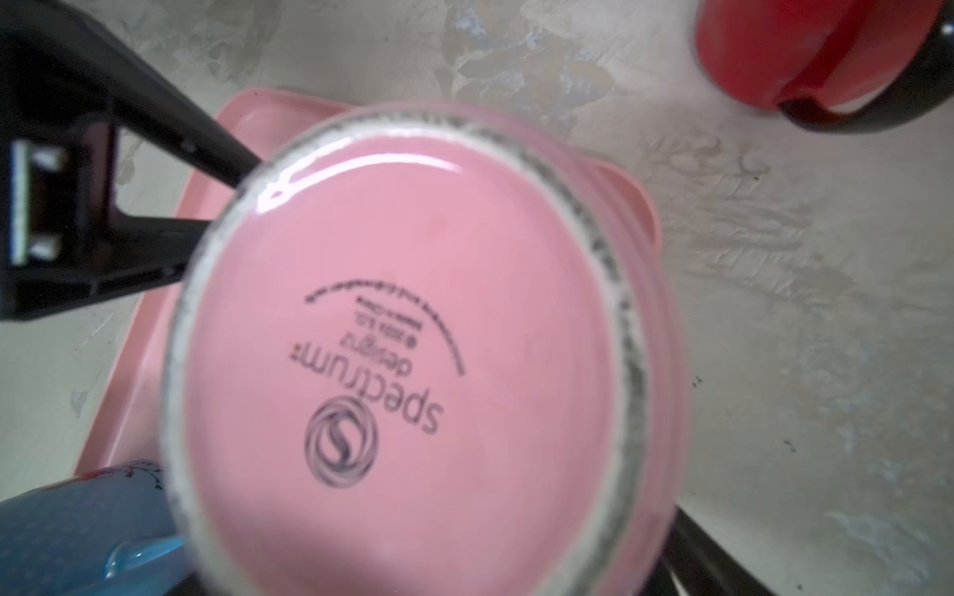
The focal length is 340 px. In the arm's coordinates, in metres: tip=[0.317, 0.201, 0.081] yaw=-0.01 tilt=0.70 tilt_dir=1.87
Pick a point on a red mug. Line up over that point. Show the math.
Red mug: pixel (800, 56)
Spot straight below the gripper: (503, 437)
Offset right in the image ≈ 0.116 m
Offset up in the image ≈ 0.131 m
Image right, in the arm's axes = (cos(yaw), sin(yaw)) = (cos(-0.01), sin(-0.01)) = (1.000, -0.010)
Image up, in the arm's axes = (-sin(yaw), cos(yaw)) = (0.010, 1.000)
Move = offset right × image right + offset up × image up = 0.116 × (1.000, -0.010) + 0.131 × (0.010, 1.000) = (0.117, 0.130) m
Goal = tip + move = (0.317, 0.201) + (0.117, 0.130) = (0.434, 0.331) m
Length of the move = √(0.117² + 0.130²) = 0.175 m
Already lined up (within 0.02 m)? 0.175 ≥ 0.02, so no
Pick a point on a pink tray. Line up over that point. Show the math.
Pink tray: pixel (266, 114)
Spot straight below the gripper: (503, 437)
Offset right in the image ≈ -0.147 m
Offset up in the image ≈ 0.179 m
Image right, in the arm's axes = (cos(yaw), sin(yaw)) = (cos(-0.01), sin(-0.01)) = (1.000, -0.010)
Image up, in the arm's axes = (-sin(yaw), cos(yaw)) = (0.010, 1.000)
Move = offset right × image right + offset up × image up = -0.147 × (1.000, -0.010) + 0.179 × (0.010, 1.000) = (-0.145, 0.180) m
Goal = tip + move = (0.317, 0.201) + (-0.145, 0.180) = (0.172, 0.381) m
Length of the move = √((-0.145)² + 0.180²) = 0.231 m
Already lined up (within 0.02 m)? 0.231 ≥ 0.02, so no
